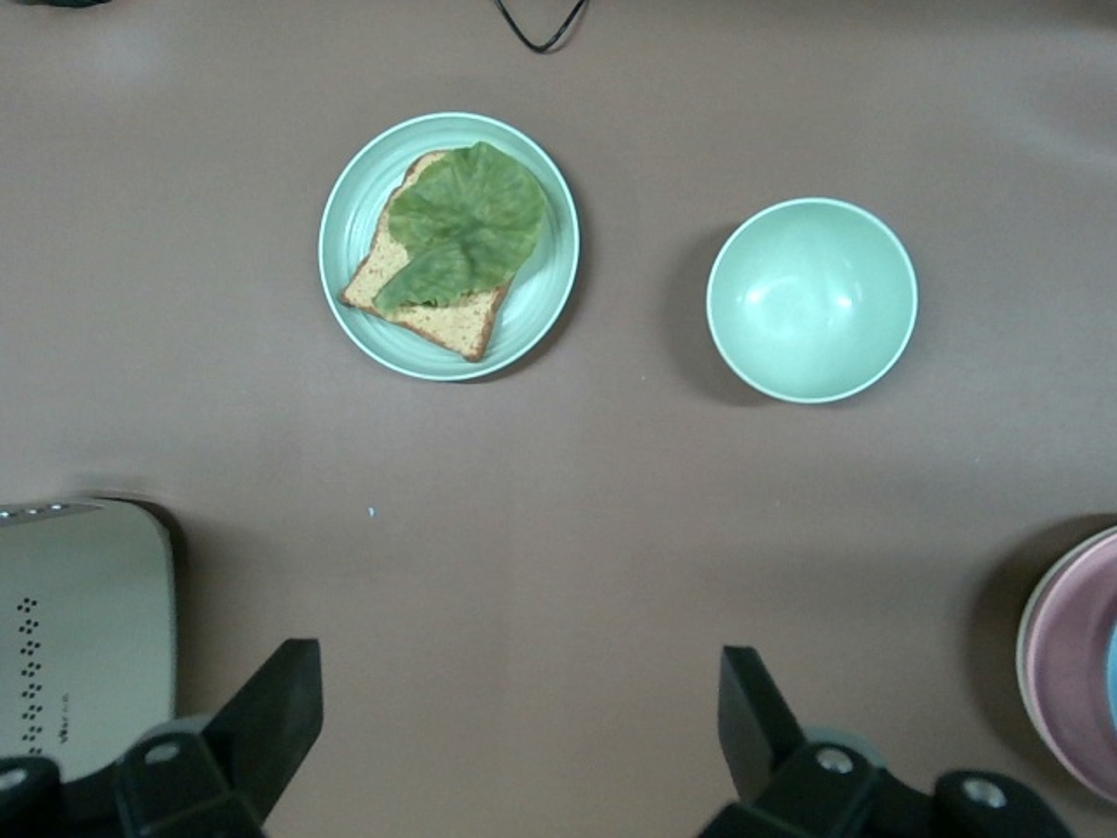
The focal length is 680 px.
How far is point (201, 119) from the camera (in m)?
0.548
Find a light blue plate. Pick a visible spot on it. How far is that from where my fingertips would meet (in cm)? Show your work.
Where the fingertips would meet: at (521, 682), depth ≈ 16.4 cm
Light blue plate: at (545, 280), depth ≈ 50.6 cm
Forward = object depth - fingertip depth = 50.6 - 16.4 = 34.2 cm
Right of the fingertips ≈ -0.4 cm
Down from the fingertips ≈ -17.2 cm
Straight-line distance = √(forward² + right² + down²) = √(34.2² + (-0.4)² + (-17.2)²) = 38.3 cm
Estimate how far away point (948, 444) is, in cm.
48.5
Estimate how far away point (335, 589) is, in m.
0.540
